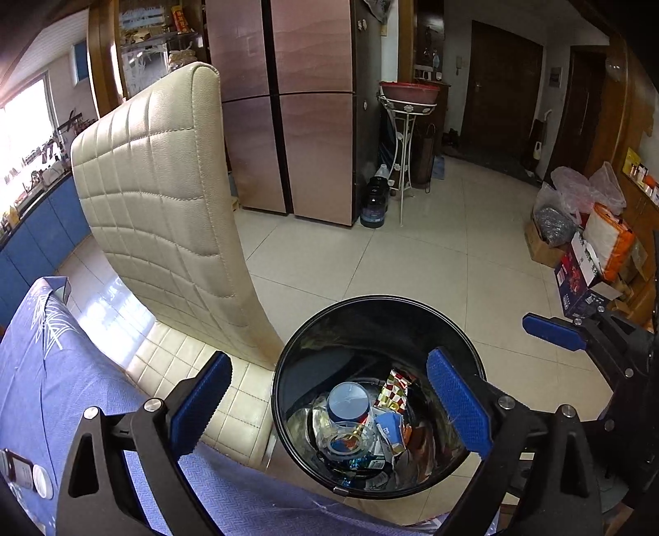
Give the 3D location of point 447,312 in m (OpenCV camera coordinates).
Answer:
(0.556, 0.152, 1.099)

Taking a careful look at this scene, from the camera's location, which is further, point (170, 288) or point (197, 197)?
point (170, 288)

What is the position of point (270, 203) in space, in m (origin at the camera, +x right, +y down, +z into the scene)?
(-0.399, -0.514, 1.614)

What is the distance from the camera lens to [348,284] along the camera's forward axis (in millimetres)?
1240

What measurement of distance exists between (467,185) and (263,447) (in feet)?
8.090

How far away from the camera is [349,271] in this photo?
1.293m

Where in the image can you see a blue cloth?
(50, 371)

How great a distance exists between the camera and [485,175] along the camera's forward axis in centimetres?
225.5

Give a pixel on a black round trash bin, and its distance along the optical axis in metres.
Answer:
(288, 363), 0.254 metres

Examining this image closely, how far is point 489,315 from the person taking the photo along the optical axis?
3.507 ft

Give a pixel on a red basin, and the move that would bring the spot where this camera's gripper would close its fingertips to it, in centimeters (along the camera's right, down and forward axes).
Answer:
[408, 99], offset (41.2, -98.1, 90.4)

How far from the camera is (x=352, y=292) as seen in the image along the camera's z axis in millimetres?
1204

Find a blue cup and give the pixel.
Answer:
(348, 401)

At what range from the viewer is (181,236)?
0.239 metres

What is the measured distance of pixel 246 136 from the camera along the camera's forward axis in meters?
1.272

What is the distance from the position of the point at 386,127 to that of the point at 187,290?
168.7 centimetres

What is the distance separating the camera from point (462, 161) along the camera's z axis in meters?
2.468

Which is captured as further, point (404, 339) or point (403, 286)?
point (403, 286)

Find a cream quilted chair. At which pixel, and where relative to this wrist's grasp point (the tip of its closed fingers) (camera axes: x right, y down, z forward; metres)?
[165,198], offset (-0.171, -0.120, 0.083)

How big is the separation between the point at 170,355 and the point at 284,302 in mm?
695

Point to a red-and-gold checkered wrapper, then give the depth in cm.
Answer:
[396, 390], 40.8 cm

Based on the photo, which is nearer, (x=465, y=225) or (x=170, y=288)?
(x=170, y=288)

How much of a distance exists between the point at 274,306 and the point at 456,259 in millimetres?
1032
